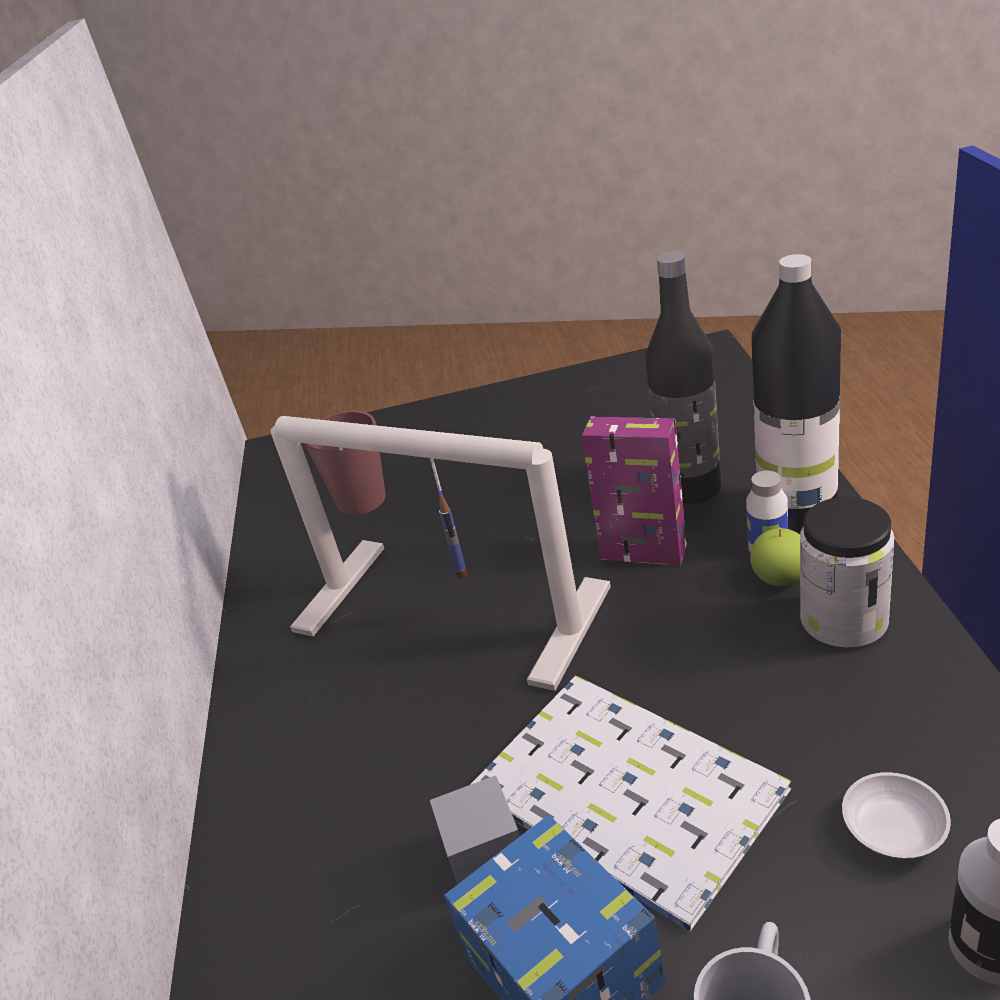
Between pixel (282, 256) and the marker located at (452, 538), the one that comes first in depth is the marker located at (452, 538).
In this photo, of the jar located at (846, 571) and the bottle located at (684, 382), the one closer to the camera is the jar.
The camera depth at pixel (195, 35) is 3.4 m.
